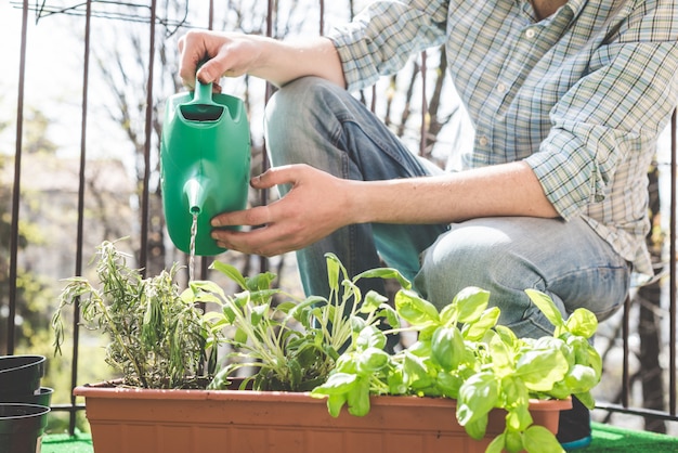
What's the range from the camera to the green watering can (m)? Number only.
1.32
Between the leafy herb at (284, 328) and the vertical metal bar at (673, 267), how much farther out is the latter (m)? Number only.
0.72
What is the distance between the green watering can at (201, 163) and the vertical metal bar at (673, 267), measured point to point (m)? Number only.
0.95
